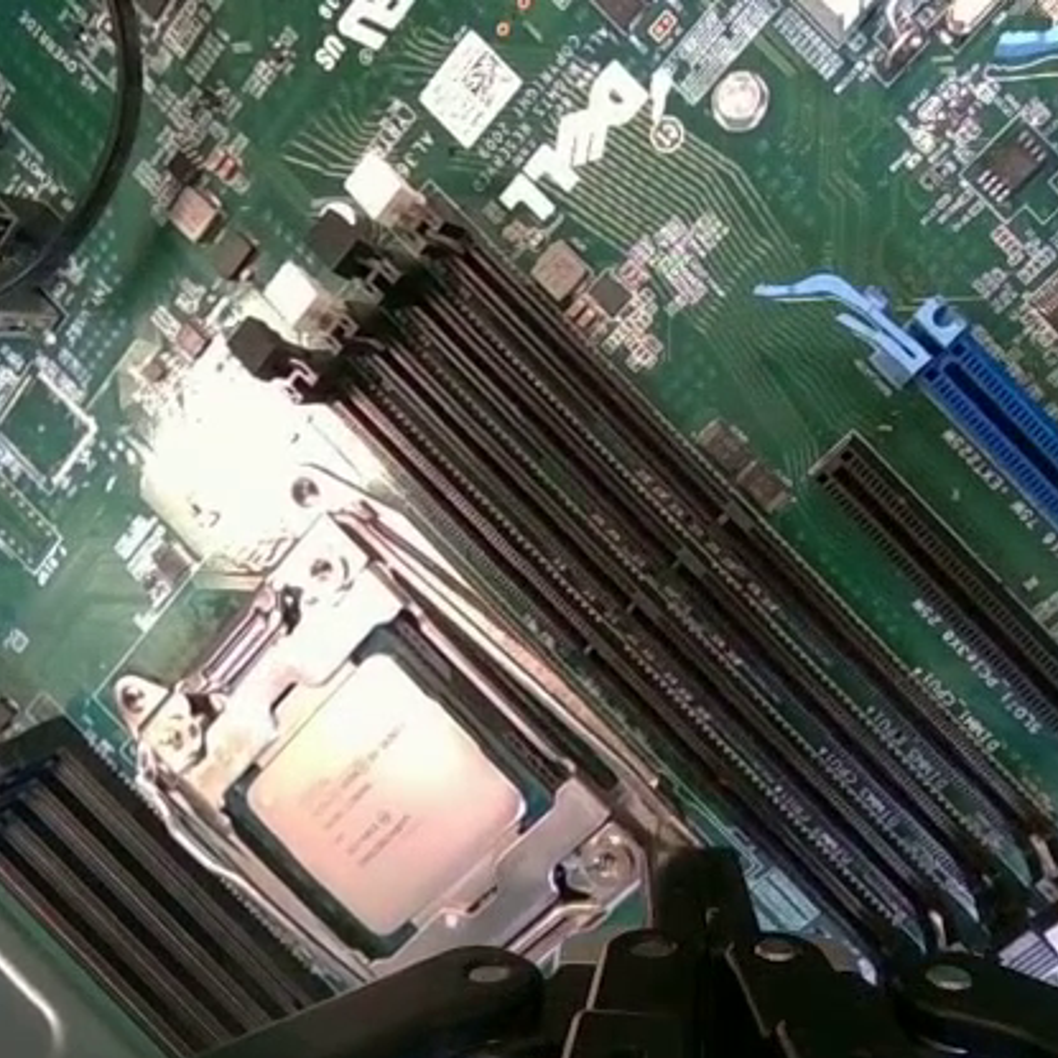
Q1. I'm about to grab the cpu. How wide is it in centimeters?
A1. 3.7 cm

